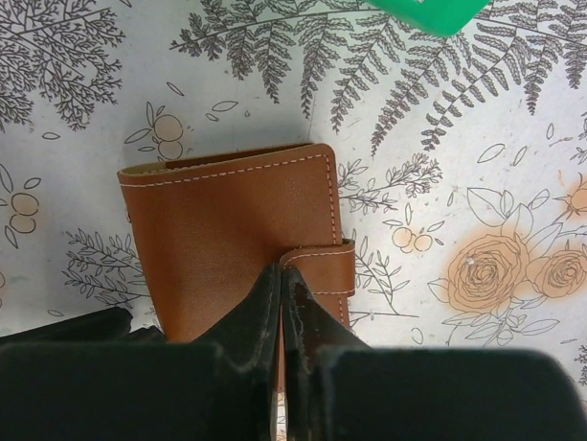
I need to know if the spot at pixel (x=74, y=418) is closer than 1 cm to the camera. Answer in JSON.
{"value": false}

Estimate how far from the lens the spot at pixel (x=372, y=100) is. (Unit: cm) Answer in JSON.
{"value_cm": 15.6}

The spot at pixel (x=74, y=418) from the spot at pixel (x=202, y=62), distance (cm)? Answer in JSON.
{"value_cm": 13.3}

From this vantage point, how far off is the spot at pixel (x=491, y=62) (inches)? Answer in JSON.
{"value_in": 6.2}

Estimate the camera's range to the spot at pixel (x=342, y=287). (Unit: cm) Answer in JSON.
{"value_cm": 16.7}

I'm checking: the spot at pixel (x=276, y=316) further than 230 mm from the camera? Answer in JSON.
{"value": false}

